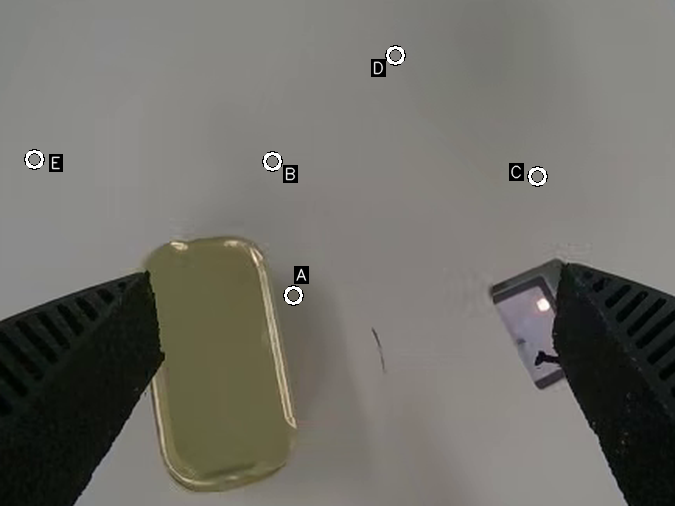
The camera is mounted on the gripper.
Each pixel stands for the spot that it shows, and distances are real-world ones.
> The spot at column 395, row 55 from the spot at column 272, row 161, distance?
10.5 cm
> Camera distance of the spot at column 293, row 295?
30.4 cm
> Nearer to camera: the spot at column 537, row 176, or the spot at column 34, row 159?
the spot at column 34, row 159
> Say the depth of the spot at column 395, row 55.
36.8 cm
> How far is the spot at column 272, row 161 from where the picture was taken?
32.8 cm
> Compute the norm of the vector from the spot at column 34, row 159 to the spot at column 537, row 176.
26.6 cm
